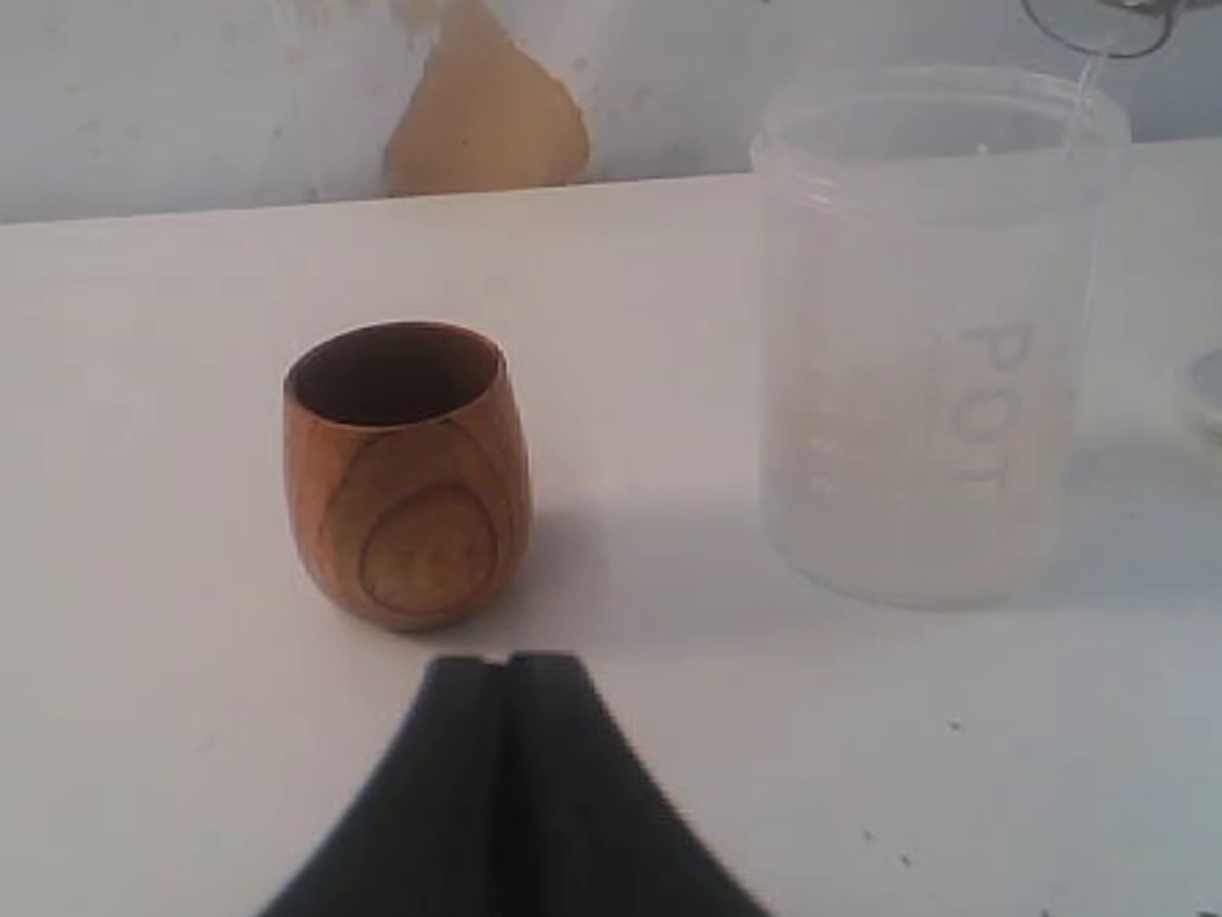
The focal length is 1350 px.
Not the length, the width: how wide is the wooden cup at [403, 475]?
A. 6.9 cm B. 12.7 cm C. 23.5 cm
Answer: A
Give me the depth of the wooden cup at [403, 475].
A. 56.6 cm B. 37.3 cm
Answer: B
